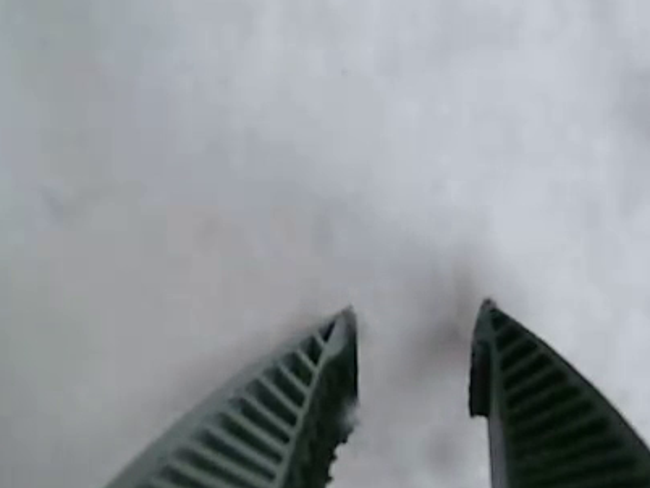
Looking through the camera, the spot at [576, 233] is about 4.8 inches away.
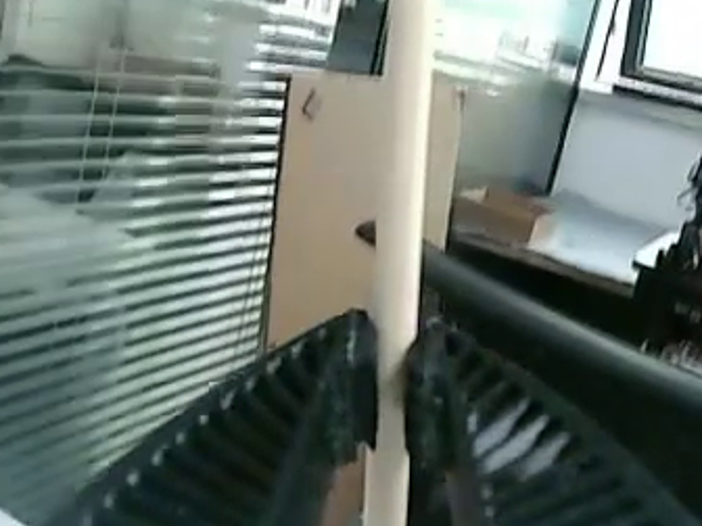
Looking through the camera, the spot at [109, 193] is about 37.5 inches away.
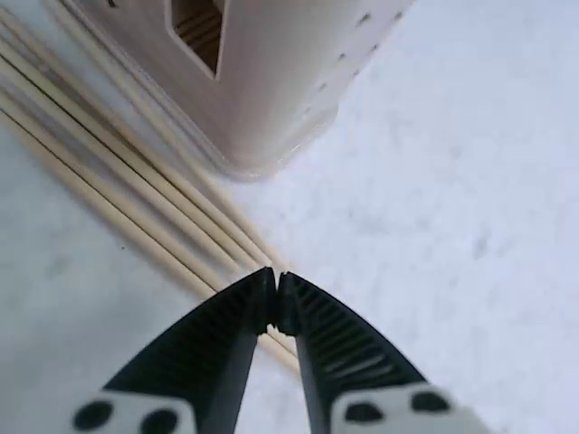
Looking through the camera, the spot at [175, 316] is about 6.4 inches away.
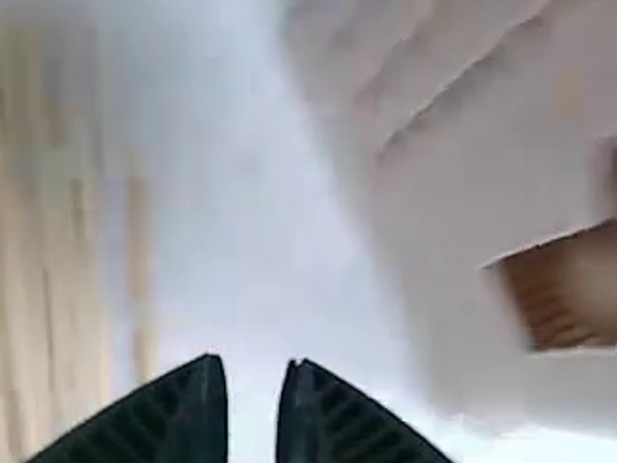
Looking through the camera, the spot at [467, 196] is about 8.0 inches away.
